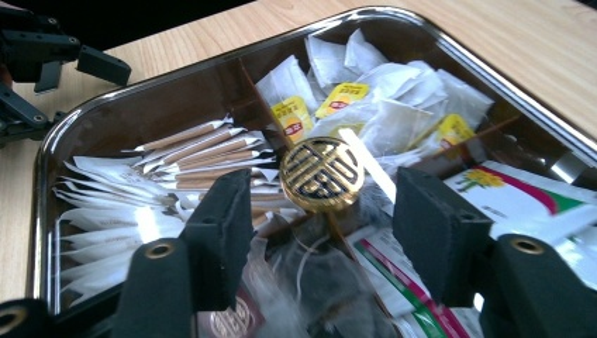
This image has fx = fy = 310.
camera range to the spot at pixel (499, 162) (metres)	0.18
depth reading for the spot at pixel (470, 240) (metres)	0.06
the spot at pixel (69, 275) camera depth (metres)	0.13
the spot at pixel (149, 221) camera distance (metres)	0.15
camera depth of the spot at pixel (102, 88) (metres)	0.29
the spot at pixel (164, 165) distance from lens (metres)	0.18
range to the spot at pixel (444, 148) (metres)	0.16
